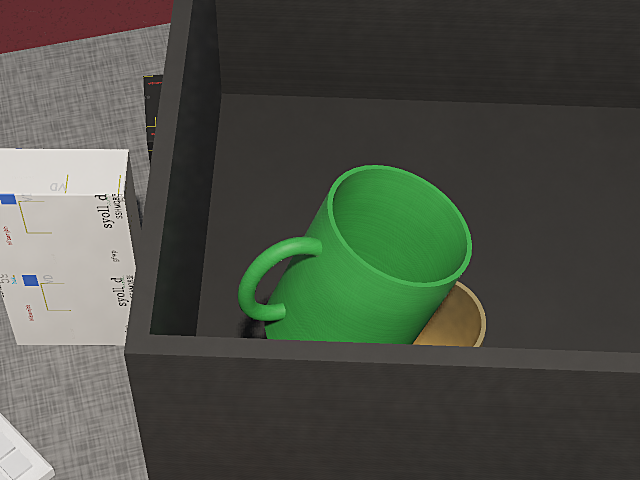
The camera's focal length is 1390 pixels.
[request] If you measured from the camera, would the mug at x=349, y=288 or the surface at x=234, y=216 be closer?
[reply] the mug at x=349, y=288
[request] Distance of the box at x=68, y=244 relative to the mug at x=349, y=288 (cm)? No need to be exact.
[reply] 23 cm
[request] Camera-wise, the surface at x=383, y=262 or the surface at x=242, y=327, which is closer?
[reply] the surface at x=383, y=262
[request] Can you measure the surface at x=383, y=262 to the surface at x=442, y=56 (cm)? No need to be exact.
[reply] 29 cm
[request] I need to know which is nearer the camera, the surface at x=276, y=232 or the surface at x=441, y=470.
[reply] the surface at x=441, y=470
